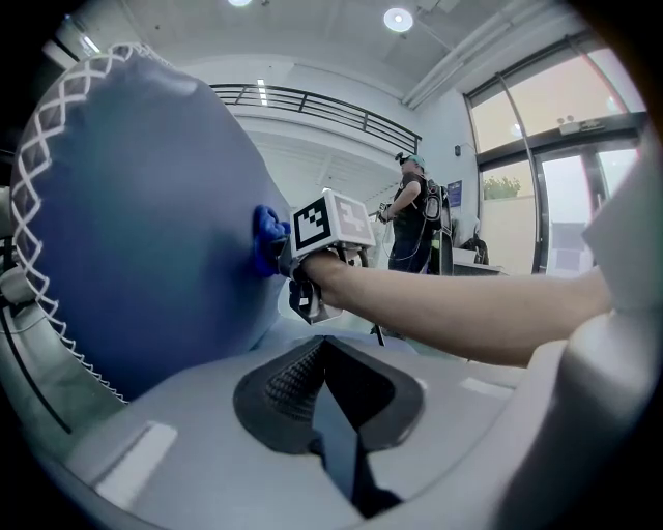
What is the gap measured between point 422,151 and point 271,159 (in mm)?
3457

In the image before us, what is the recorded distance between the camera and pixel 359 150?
2.303m

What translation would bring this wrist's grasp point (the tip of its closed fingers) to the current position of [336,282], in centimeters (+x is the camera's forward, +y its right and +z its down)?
(7.6, 0.2, -3.0)

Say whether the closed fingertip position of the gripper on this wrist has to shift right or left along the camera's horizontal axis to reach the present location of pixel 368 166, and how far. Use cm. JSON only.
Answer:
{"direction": "right", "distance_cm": 73.9}

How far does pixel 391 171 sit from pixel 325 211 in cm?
314.0

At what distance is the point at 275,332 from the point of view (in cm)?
32.8

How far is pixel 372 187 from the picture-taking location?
3.953 metres

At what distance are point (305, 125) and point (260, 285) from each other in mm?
2905

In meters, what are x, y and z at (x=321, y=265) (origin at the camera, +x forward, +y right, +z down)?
(0.195, -0.008, 0.003)

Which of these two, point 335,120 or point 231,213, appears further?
point 335,120

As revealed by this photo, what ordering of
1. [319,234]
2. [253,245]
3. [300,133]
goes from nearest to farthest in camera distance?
1. [319,234]
2. [253,245]
3. [300,133]

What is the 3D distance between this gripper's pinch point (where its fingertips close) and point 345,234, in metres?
0.096

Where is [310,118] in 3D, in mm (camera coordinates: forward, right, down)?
(1989, -286, -2363)

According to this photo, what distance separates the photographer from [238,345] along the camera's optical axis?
22.1cm

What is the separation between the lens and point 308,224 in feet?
0.574

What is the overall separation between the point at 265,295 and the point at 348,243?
229 millimetres

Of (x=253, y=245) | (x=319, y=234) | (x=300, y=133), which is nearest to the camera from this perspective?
(x=319, y=234)

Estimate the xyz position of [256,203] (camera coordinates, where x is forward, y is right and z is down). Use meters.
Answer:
(0.264, -0.132, -0.111)

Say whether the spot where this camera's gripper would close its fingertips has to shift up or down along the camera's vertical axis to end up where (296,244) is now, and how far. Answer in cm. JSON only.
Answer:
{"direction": "up", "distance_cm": 7.5}

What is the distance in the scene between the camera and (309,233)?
172mm

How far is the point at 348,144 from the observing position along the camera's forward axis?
2.246 m

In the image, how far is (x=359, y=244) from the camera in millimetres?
177

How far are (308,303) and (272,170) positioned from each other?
4604mm

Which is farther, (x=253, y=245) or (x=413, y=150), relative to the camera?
(x=413, y=150)

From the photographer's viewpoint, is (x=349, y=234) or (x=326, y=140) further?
(x=326, y=140)

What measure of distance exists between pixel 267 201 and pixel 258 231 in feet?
0.262

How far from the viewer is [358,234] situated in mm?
173
